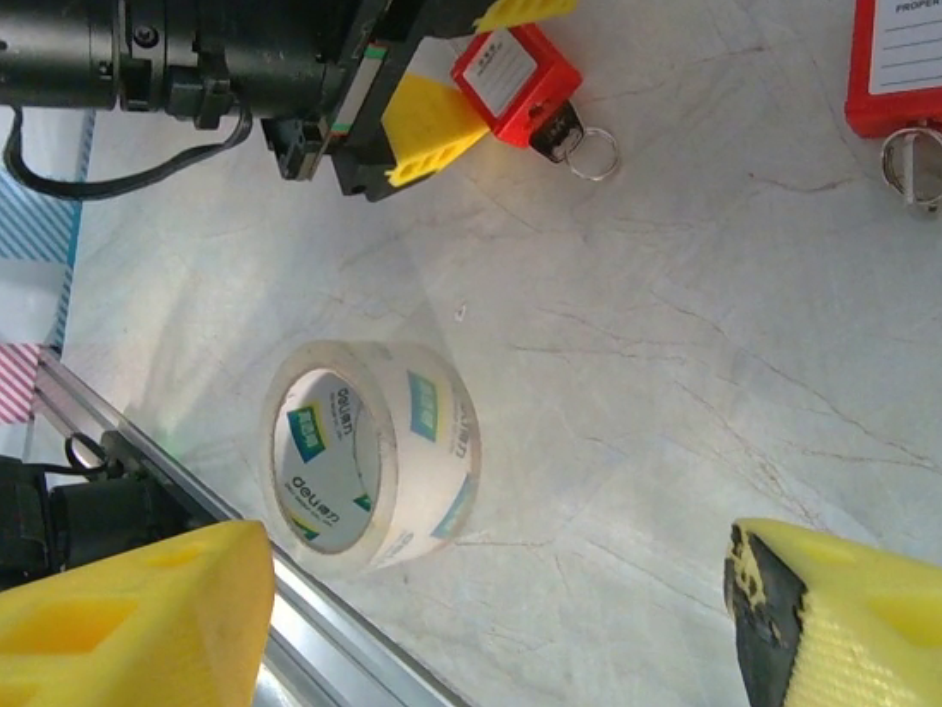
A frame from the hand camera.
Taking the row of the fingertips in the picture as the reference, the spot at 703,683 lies below it.
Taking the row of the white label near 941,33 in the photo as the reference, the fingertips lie below it.
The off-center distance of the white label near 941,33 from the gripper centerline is 116 millimetres right.
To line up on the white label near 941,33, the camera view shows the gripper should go up.
